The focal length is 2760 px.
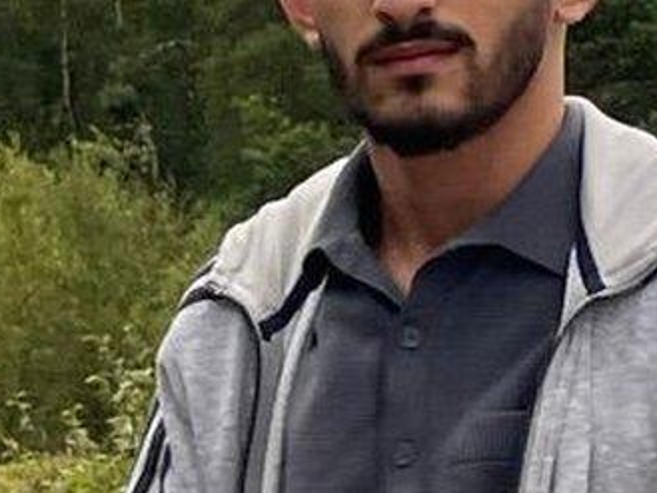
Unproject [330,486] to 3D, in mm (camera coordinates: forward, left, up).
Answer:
(1838, -1, -159)

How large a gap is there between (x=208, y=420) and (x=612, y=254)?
13.0 inches

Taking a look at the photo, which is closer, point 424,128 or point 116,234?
point 424,128

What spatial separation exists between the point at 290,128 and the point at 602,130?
32628 millimetres

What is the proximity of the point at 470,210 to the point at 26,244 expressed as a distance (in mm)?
21035

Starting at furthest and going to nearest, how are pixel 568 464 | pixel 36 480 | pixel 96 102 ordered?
pixel 96 102 > pixel 36 480 > pixel 568 464

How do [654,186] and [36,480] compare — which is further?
[36,480]

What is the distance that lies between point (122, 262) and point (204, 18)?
17.5m

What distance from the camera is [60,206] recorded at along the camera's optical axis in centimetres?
2403

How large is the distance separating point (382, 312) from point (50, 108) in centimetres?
4069

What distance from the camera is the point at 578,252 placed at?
1.81 metres

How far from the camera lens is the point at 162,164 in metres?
41.5

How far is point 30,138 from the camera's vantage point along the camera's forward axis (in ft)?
136

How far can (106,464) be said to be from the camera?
6489mm

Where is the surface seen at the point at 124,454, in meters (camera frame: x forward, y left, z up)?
(6.60, 0.48, -0.49)

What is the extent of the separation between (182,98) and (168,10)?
5.03 feet

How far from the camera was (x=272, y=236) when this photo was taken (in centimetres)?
197

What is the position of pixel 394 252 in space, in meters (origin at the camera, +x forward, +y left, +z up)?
(1.92, -0.05, 0.00)

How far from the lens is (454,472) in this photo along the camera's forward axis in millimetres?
1794

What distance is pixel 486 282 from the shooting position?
1841 mm

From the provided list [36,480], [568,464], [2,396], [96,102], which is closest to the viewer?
[568,464]

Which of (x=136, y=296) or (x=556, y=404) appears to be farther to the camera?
(x=136, y=296)

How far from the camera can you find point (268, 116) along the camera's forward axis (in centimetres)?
3522
